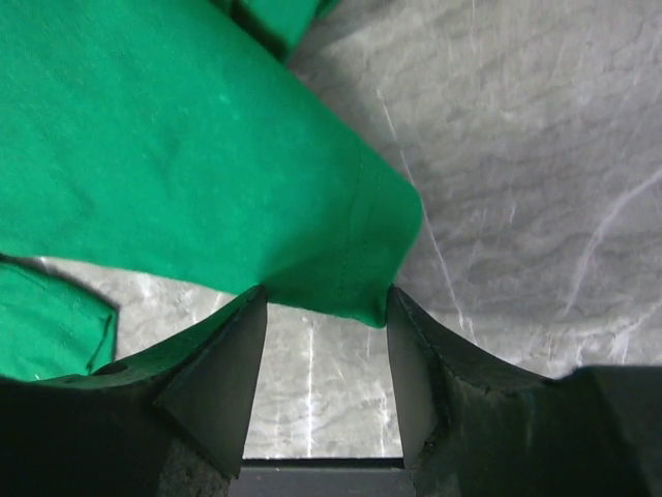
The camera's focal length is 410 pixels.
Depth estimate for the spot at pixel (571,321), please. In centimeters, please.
13.9 cm
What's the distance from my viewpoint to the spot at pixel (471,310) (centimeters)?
14.6 cm
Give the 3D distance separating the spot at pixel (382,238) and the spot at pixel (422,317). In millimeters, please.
33 mm
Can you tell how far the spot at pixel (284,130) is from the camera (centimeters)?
11.6 cm
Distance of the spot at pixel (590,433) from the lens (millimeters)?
33 mm
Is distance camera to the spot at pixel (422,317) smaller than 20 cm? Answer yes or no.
Yes
